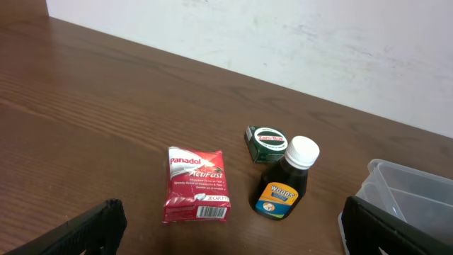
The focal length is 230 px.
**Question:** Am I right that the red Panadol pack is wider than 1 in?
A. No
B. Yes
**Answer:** B. Yes

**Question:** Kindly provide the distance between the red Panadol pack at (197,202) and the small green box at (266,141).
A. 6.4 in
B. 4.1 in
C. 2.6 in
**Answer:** A. 6.4 in

